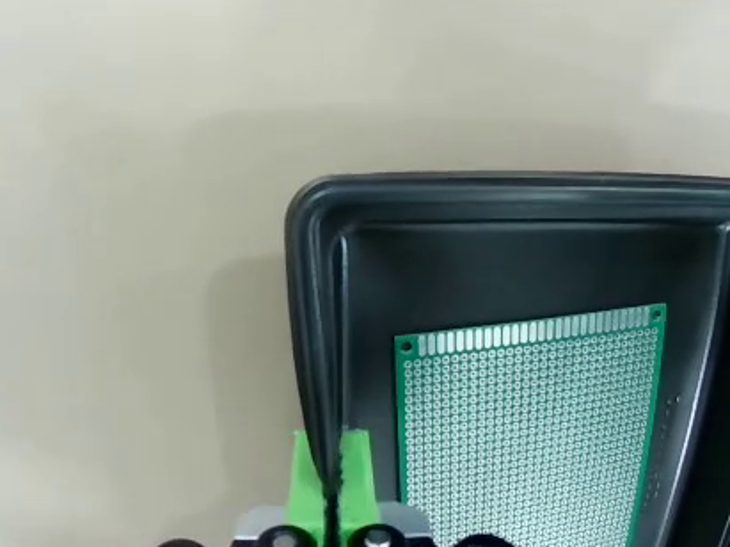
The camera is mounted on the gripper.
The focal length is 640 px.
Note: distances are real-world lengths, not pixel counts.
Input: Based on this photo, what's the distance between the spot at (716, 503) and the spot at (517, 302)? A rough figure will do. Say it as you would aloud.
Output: Nine centimetres
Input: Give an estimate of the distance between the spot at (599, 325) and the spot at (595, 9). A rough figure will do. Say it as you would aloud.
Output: Eight centimetres
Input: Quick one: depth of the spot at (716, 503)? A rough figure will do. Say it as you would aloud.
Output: Sixteen centimetres
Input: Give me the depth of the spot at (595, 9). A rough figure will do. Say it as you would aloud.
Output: Fifteen centimetres
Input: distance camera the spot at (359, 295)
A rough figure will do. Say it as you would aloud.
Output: Fourteen centimetres
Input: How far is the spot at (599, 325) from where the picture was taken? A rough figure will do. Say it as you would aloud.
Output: Fifteen centimetres
